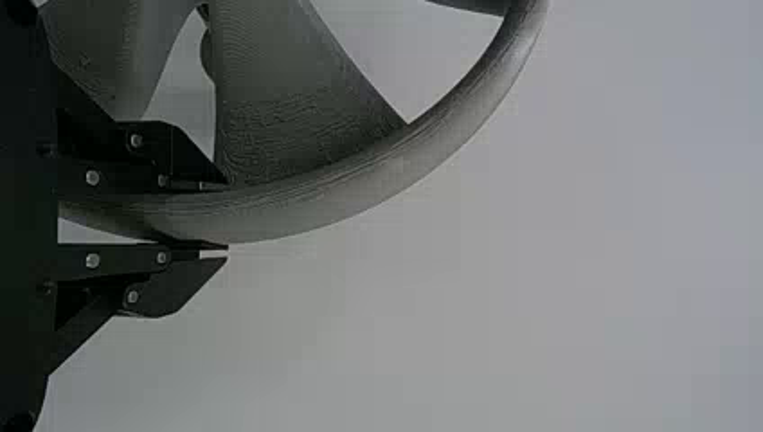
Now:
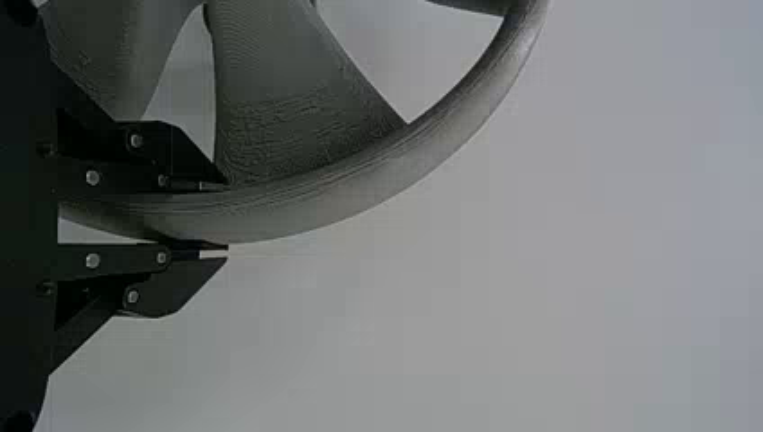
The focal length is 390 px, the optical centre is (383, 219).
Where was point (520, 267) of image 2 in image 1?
[492, 286]
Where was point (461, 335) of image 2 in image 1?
[434, 348]
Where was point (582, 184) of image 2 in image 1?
[553, 209]
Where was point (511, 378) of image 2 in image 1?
[480, 390]
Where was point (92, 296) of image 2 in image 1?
on the gripper
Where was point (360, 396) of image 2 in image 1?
[339, 403]
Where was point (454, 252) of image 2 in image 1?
[430, 271]
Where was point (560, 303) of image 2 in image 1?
[528, 320]
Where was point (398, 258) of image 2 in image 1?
[378, 274]
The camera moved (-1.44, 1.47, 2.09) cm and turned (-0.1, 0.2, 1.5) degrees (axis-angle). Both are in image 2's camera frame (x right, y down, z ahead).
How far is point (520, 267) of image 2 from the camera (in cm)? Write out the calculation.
Match in image 1: (492, 286)
Lens distortion: small
Without the rotation = (492, 286) rotated by (0.1, -0.2, -1.5) degrees = (492, 282)
Shift in x = 492 - 520 = -28 px
Pixels from centre = 492 - 383 = 109 px
Depth = (focal length * move right - pixels from centre * move ahead) / shift = (390 * (-1.44) - 109 * 2.09) / (-28) = (-561.6 - 227.81) / (-28) = -789.41 / (-28) = 28.2 cm
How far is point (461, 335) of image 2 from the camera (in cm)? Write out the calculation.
Match in image 1: (434, 348)
Lens distortion: small
Without the rotation = (434, 348) rotated by (0.1, -0.2, -1.5) degrees = (436, 346)
Shift in x = 436 - 461 = -25 px
Pixels from centre = 436 - 383 = 53 px
Depth = (focal length * move right - pixels from centre * move ahead) / shift = (390 * (-1.44) - 53 * 2.09) / (-25) = (-561.6 - 110.77) / (-25) = -672.37 / (-25) = 26.9 cm
